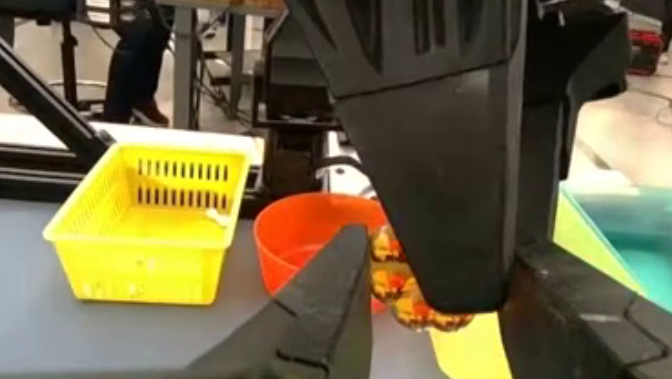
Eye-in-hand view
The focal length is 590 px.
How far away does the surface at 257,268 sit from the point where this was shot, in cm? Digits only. 45.7
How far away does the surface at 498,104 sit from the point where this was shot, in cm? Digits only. 8.9
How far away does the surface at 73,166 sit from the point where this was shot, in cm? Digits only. 53.7
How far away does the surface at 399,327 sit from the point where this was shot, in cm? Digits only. 41.3
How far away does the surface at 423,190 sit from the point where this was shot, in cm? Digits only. 9.5
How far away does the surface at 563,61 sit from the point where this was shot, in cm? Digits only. 14.1
